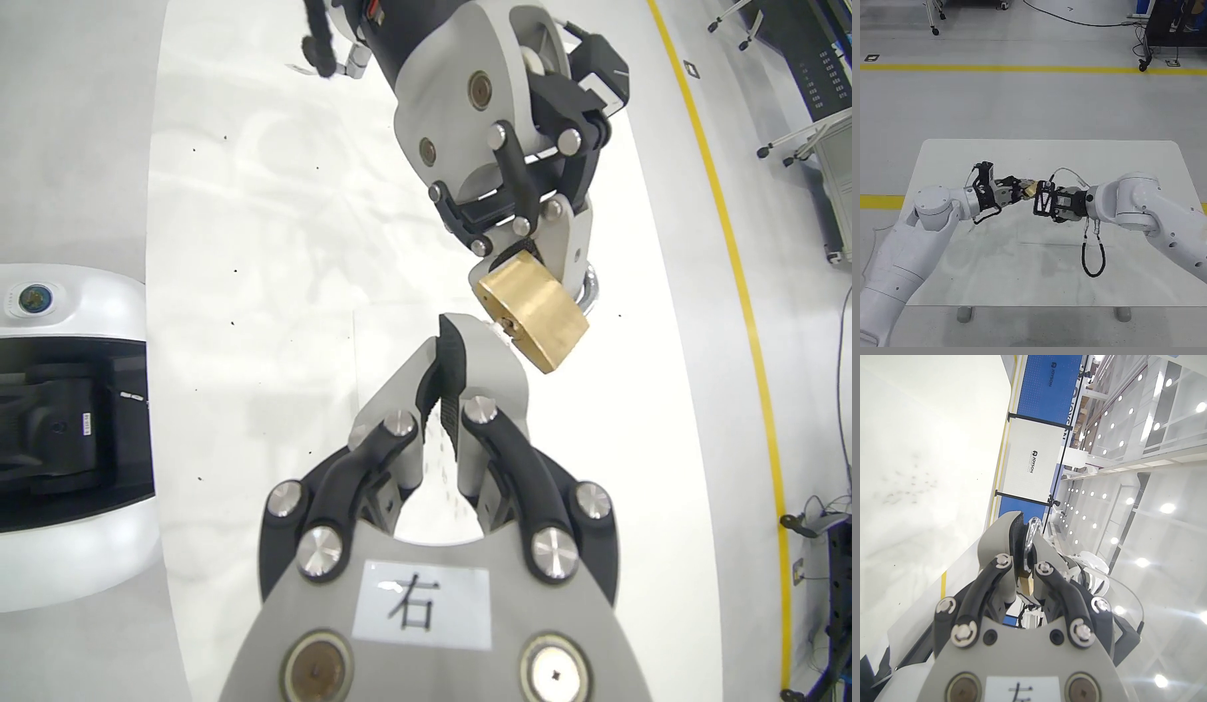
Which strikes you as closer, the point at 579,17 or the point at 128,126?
the point at 128,126

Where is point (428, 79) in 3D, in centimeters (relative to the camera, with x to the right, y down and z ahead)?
(-0.2, -10.2, 12.2)

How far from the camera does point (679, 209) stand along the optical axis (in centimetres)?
166.3

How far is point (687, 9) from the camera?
2.173 metres

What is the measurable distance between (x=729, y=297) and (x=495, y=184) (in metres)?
2.180

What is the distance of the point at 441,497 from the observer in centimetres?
30.3

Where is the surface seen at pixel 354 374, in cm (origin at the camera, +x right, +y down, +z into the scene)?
(-7.4, 3.8, 30.2)

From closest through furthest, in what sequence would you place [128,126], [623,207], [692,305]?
[623,207] < [128,126] < [692,305]

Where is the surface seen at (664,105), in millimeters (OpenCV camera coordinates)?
(1367, -1366, 1798)

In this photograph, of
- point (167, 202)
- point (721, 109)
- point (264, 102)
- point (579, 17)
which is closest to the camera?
point (167, 202)

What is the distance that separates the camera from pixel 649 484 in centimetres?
37.3

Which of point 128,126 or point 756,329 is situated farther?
point 756,329

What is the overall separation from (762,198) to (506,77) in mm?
2923

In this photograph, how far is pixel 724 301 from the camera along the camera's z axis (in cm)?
163.9

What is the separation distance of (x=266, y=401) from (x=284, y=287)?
4.22 inches

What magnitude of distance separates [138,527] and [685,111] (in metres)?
3.030

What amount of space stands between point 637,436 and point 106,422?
0.975m

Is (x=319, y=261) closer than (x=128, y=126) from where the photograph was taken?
Yes

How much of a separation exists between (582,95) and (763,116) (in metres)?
3.576

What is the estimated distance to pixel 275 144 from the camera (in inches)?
12.45

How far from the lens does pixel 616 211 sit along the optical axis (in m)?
0.425

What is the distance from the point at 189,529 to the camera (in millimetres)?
252

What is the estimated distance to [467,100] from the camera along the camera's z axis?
0.382ft
